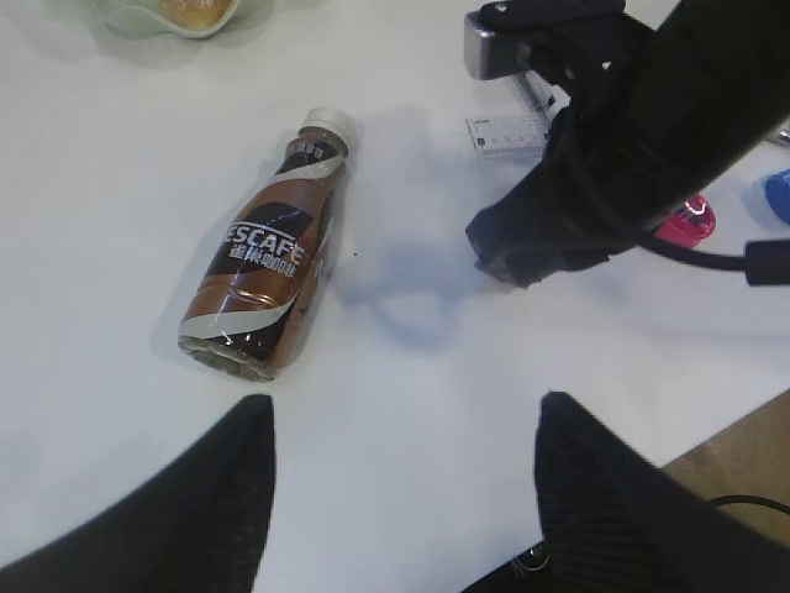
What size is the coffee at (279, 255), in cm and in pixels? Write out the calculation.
Physical size ≈ 16.3 cm
Opposite edges: (223, 368), (346, 122)
Size in pixels = √((346 - 223)² + (368 - 122)²) = 275 px
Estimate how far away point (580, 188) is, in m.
0.232
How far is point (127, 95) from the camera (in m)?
0.404
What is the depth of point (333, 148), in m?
0.360
